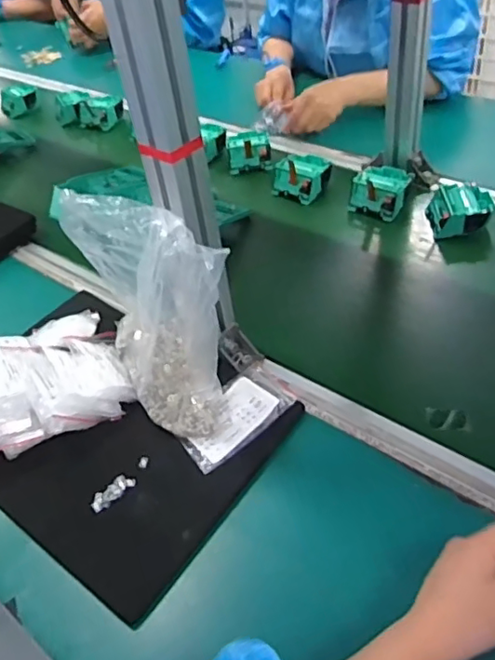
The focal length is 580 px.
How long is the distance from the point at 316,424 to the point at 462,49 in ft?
2.516

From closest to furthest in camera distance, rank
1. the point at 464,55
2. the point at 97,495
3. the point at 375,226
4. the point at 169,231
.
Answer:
the point at 169,231 < the point at 97,495 < the point at 375,226 < the point at 464,55

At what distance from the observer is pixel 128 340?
0.639 metres

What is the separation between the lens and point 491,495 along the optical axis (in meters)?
0.506

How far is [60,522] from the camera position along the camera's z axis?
1.737 feet

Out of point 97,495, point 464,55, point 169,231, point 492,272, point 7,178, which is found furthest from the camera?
point 7,178

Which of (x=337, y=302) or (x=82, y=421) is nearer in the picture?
(x=82, y=421)

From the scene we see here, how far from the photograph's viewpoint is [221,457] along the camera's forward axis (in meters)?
0.545

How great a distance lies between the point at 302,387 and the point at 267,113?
2.056 feet

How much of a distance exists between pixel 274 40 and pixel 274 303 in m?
0.682

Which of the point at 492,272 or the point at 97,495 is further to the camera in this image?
the point at 492,272

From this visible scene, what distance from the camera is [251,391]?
1.953 feet

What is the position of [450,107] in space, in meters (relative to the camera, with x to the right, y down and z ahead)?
(0.382, -0.418, 1.059)

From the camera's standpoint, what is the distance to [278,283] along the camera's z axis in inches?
32.10

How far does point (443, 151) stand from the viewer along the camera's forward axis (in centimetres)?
108.9

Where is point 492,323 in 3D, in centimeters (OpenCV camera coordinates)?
(28.2, -0.8, 65.6)

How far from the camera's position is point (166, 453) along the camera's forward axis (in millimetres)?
564

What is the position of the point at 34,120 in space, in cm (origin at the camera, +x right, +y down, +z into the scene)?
(-46.5, -45.9, 125.5)

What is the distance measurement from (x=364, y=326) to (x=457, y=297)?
0.400ft

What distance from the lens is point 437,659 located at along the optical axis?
1.237 ft

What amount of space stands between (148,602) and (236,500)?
111mm

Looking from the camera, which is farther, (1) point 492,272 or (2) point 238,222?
(2) point 238,222

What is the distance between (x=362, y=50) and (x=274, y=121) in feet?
0.694
